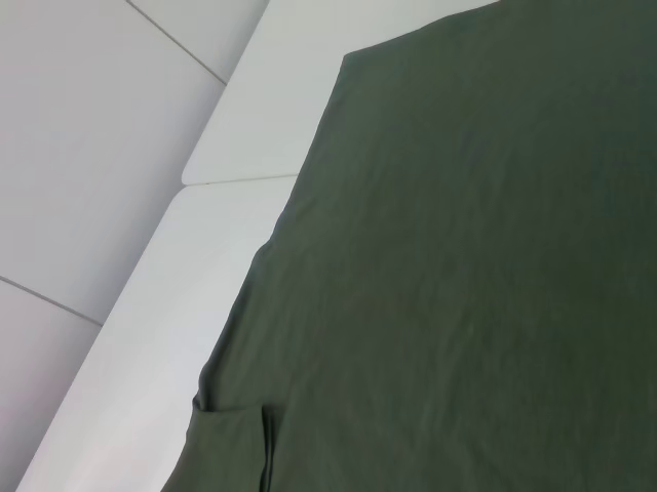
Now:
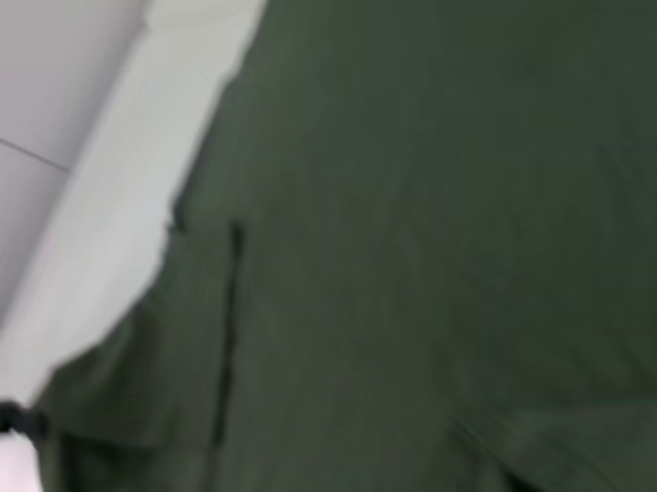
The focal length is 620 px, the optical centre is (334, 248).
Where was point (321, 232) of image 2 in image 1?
[363, 434]
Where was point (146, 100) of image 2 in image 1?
[183, 263]
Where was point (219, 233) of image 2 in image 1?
[250, 418]
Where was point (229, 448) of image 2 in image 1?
out of view
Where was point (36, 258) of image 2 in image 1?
[55, 418]
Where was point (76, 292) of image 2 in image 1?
[93, 464]
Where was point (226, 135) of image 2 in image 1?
[263, 311]
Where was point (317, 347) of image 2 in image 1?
out of view
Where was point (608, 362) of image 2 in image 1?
out of view
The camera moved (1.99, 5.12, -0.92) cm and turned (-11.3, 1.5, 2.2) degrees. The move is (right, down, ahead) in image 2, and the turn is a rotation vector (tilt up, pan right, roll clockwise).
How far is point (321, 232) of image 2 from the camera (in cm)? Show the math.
In image 1: (363, 434)
Lens distortion: small
With the camera's turn undone = (363, 434) rotated by (11.3, -1.5, -2.2) degrees = (350, 306)
Disparity in y = 306 − 232 = 74 px
Pixels from centre = 306 − 248 = 58 px
Depth = (focal length × move down − pixels from centre × move ahead) / disparity = (620 × 5.12 − 58 × (-0.92)) / 74 = (3174.4 − (-53.36)) / 74 = 3227.76 / 74 = 43.6 cm
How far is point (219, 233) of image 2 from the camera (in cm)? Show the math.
In image 1: (250, 418)
Lens distortion: small
With the camera's turn undone = (250, 418) rotated by (11.3, -1.5, -2.2) degrees = (241, 295)
Disparity in y = 295 − 233 = 62 px
Pixels from centre = 295 − 248 = 47 px
Depth = (focal length × move down − pixels from centre × move ahead) / disparity = (620 × 5.12 − 47 × (-0.92)) / 62 = (3174.4 − (-43.24)) / 62 = 3217.64 / 62 = 51.9 cm
